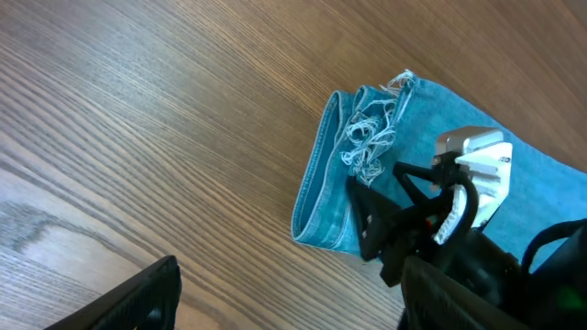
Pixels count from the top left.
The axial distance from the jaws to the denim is 0.22 metres.
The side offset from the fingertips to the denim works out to 0.09 metres to the right.
